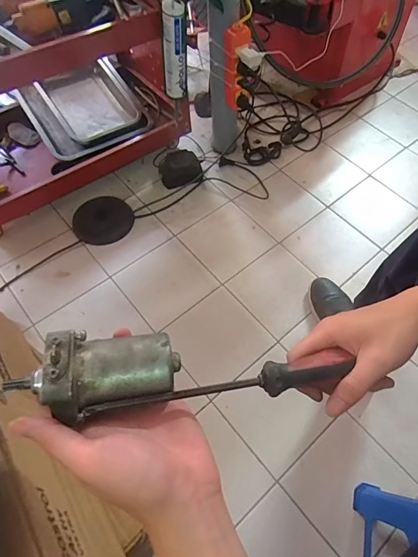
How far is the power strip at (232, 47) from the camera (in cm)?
93.0
